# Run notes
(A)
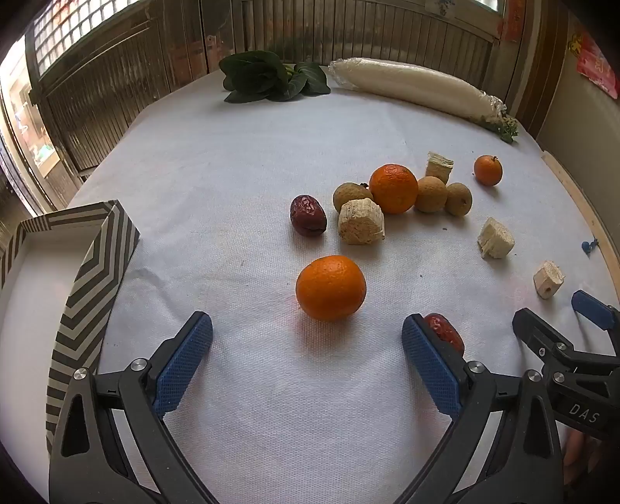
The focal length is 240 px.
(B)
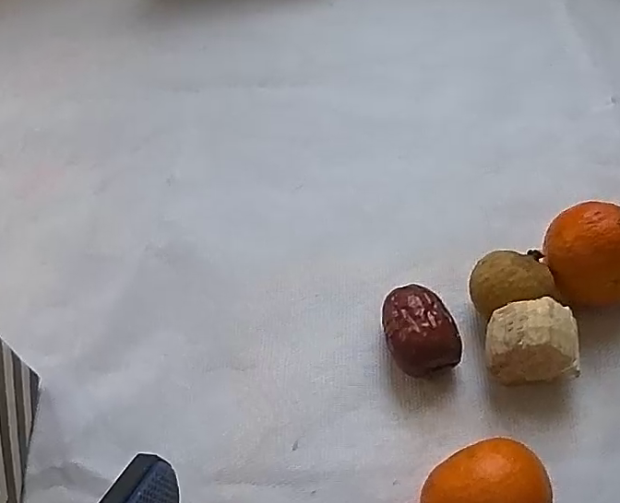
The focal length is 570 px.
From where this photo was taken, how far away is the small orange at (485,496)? 4.4in
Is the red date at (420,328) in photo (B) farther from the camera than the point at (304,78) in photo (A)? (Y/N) N
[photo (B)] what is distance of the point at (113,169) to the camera 9.0in
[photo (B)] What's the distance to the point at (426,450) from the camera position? 5.8in
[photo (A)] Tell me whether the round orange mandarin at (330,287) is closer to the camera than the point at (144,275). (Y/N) Y
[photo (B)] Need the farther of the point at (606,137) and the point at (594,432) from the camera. the point at (606,137)
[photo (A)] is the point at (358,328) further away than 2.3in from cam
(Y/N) Y
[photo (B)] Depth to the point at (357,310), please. 6.9in
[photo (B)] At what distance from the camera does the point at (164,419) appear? 6.3in
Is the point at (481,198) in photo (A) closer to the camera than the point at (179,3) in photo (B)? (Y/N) Y
